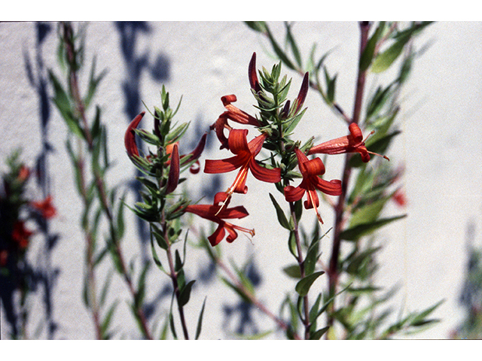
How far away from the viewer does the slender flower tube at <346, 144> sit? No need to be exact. roughly 22 centimetres
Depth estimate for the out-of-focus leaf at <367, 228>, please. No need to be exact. roughly 30 centimetres
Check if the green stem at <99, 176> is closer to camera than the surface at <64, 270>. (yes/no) yes
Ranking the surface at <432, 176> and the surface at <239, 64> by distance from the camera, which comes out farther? the surface at <432, 176>
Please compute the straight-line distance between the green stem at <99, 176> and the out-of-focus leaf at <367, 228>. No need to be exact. roughly 18 centimetres
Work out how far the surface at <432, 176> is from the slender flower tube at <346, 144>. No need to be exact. roughly 24 centimetres
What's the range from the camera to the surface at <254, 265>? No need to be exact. roughly 40 centimetres
